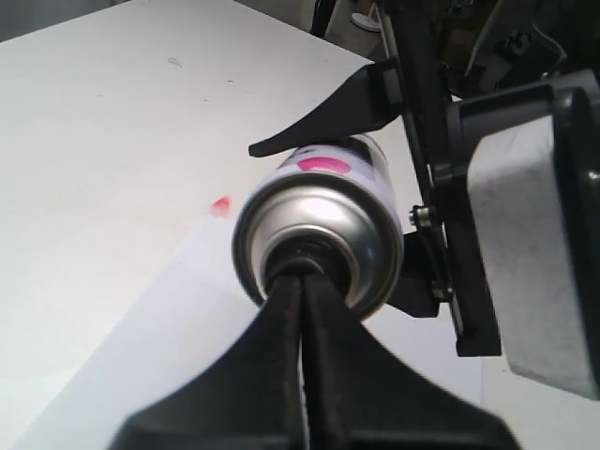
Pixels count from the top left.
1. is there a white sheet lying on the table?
yes, there's a white sheet on the table.
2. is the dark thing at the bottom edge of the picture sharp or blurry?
blurry and out of focus
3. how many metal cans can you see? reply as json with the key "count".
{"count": 1}
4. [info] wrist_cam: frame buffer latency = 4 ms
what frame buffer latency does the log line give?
the log gives a frame buffer latency of 4 ms.
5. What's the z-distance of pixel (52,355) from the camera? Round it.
26 cm from the camera.
